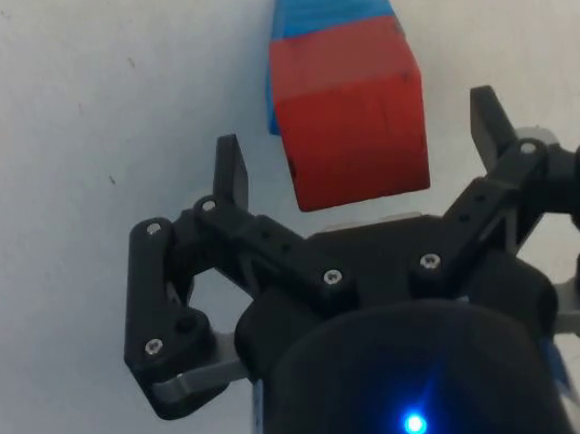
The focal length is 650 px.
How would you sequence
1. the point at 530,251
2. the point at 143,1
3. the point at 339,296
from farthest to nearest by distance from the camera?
1. the point at 530,251
2. the point at 143,1
3. the point at 339,296

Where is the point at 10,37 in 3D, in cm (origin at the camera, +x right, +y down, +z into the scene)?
(-12.8, -8.3, 30.2)

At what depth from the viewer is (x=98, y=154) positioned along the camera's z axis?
13.38 inches

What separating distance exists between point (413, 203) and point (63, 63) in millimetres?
196

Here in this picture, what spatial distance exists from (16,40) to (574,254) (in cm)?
32.3

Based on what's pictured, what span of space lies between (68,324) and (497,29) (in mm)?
299

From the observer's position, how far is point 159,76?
315 mm

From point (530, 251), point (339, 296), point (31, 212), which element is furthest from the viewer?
point (530, 251)

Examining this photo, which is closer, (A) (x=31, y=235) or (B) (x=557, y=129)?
(B) (x=557, y=129)

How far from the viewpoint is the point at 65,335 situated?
418 millimetres

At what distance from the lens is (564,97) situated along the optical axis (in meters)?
0.33

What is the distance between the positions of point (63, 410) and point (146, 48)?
0.921 feet

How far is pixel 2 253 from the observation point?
0.38 meters

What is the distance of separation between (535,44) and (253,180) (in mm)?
153

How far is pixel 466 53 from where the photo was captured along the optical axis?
0.32 meters

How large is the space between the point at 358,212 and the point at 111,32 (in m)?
0.17

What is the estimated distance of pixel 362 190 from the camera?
0.22m

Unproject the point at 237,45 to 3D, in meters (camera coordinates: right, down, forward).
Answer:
(-0.025, -0.080, 0.308)

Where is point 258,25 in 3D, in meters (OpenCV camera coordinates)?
(-0.014, -0.088, 0.302)

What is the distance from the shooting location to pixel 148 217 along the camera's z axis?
0.36 metres

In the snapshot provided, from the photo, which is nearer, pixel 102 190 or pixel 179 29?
pixel 179 29

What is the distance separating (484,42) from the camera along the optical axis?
31.2cm
